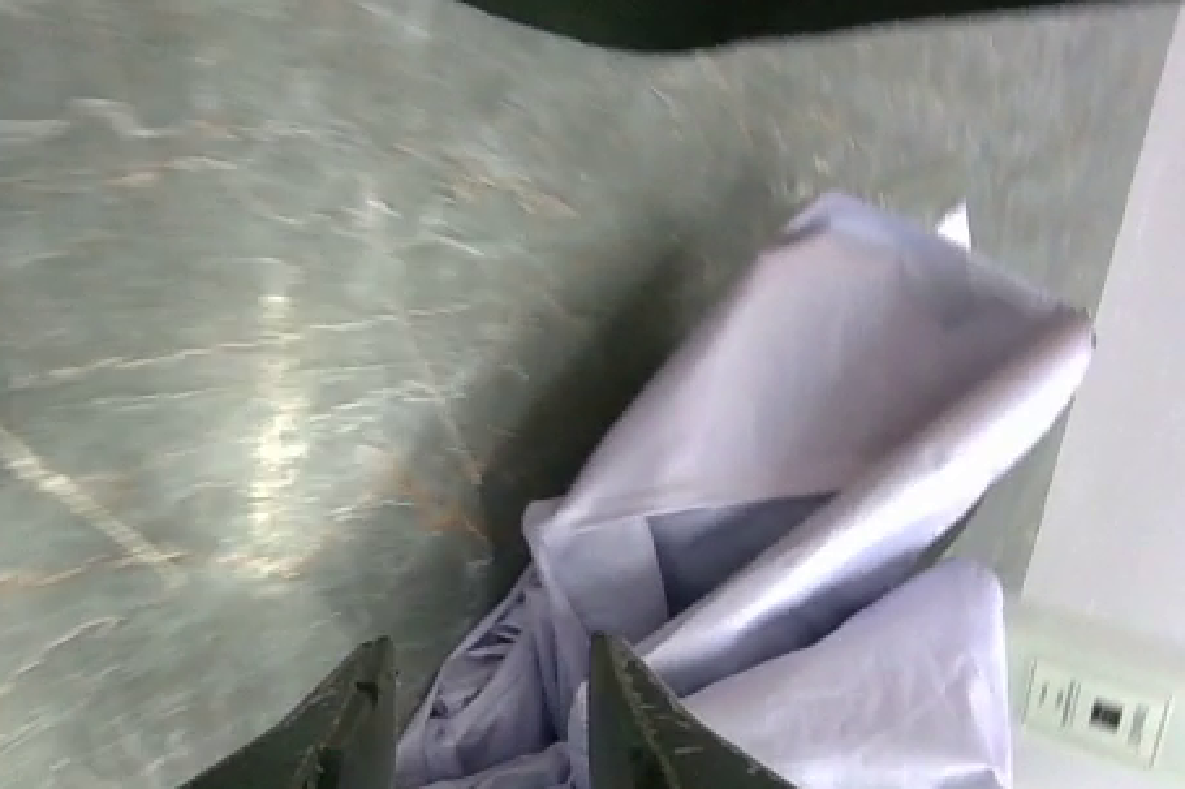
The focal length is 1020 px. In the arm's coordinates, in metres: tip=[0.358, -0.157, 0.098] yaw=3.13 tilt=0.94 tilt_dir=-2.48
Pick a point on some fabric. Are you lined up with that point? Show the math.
Fabric: at (751, 527)
Spot straight below the gripper: (169, 525)
Error right in the image ≈ 0.133 m
Error up in the image ≈ -0.021 m
Image right, in the arm's axes = (cos(yaw), sin(yaw)) = (cos(3.13), sin(3.13)) = (-1.000, 0.012)
Image up, in the arm's axes = (-sin(yaw), cos(yaw)) = (-0.012, -1.000)
Move = error right · image right + error up · image up = 0.133 · (-1.000, 0.012) + (-0.021) · (-0.012, -1.000) = (-0.133, 0.023) m
Goal = tip + move = (0.358, -0.157) + (-0.133, 0.023) = (0.225, -0.134) m
Length of the move = √((-0.133)² + 0.023²) = 0.135 m
Lined up (within 0.02 m)? 0.135 ≥ 0.02, so no
